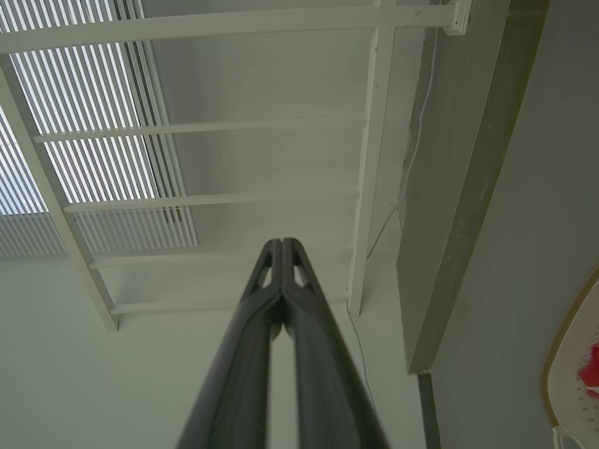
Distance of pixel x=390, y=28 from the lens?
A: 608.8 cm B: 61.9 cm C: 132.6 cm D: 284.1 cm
B: 61.9 cm
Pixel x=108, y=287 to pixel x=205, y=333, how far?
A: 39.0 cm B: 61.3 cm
A: 39.0 cm
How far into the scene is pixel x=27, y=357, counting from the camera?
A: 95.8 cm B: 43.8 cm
A: 95.8 cm
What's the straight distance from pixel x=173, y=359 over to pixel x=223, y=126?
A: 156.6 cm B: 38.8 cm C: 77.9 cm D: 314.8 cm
C: 77.9 cm
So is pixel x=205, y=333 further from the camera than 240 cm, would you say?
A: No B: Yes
A: No
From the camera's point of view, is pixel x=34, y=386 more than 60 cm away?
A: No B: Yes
B: Yes
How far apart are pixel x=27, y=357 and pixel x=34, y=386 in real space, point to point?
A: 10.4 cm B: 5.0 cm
A: 10.4 cm
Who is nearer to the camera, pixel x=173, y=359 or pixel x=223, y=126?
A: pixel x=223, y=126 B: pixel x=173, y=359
A: pixel x=223, y=126
